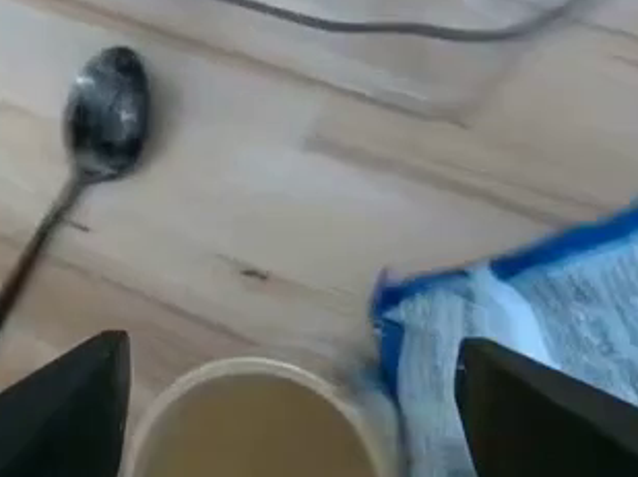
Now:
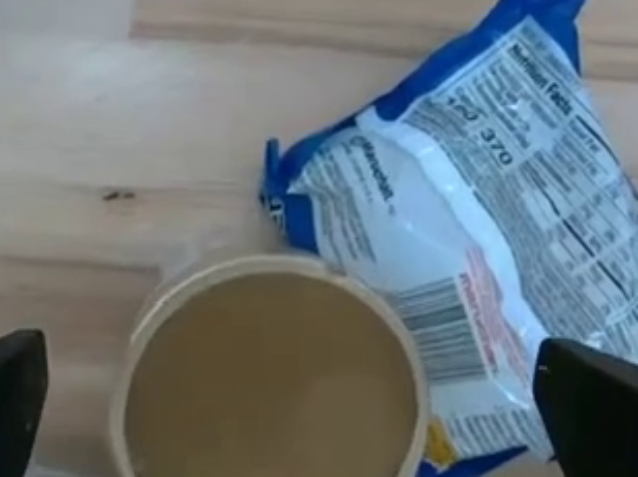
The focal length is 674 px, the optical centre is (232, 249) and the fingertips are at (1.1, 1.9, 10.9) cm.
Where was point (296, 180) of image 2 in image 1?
[394, 308]
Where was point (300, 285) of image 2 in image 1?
[308, 401]
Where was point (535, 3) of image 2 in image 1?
out of view
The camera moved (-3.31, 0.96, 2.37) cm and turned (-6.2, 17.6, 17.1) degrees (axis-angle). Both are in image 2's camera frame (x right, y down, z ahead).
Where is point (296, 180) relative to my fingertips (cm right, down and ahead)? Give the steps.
Match in image 1: (394, 308)
Lens distortion: small
Corrected for the turn = (394, 308) rotated by (6.2, -17.6, -17.1) degrees = (186, 216)
Parallax in x = 186 - 296 = -110 px
Pixels from centre = 186 - 232 = -46 px
Depth = (focal length * move right - pixels from centre * move ahead) / parallax = (674 * (-3.31) - (-46) * 2.37) / (-110) = (-2230.94 - (-109.02)) / (-110) = -2121.92 / (-110) = 19.3 cm
Right of the camera = (x - centre x) * depth / focal length = (296 - 232) * 19.3 / 674 = 1.8 cm
Down from the camera = (y - centre y) * depth / focal length = (180 - 249) * 19.3 / 674 = -2.0 cm
From the fingertips = (right, down, depth) - fingertips = (1.8, -2.0, 19.3) - (1.1, 1.9, 10.9) = (0.7, -3.9, 8.4) cm
Would the fingertips close on that exact spot? no
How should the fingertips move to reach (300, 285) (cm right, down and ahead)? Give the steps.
Match in image 1: (308, 401)
Lens distortion: small
Corrected for the turn = (308, 401) rotated by (6.2, -17.6, -17.1) degrees = (133, 329)
Parallax in x = 133 - 300 = -167 px
Pixels from centre = 133 - 232 = -99 px
Depth = (focal length * move right - pixels from centre * move ahead) / parallax = (674 * (-3.31) - (-99) * 2.37) / (-167) = (-2230.94 - (-234.63)) / (-167) = -1996.31 / (-167) = 12.0 cm
Right of the camera = (x - centre x) * depth / focal length = (300 - 232) * 12.0 / 674 = 1.2 cm
Down from the camera = (y - centre y) * depth / focal length = (285 - 249) * 12.0 / 674 = 0.6 cm
From the fingertips = (right, down, depth) - fingertips = (1.2, 0.6, 12.0) - (1.1, 1.9, 10.9) = (0.1, -1.3, 1.1) cm
Would the fingertips close on that exact spot? maybe
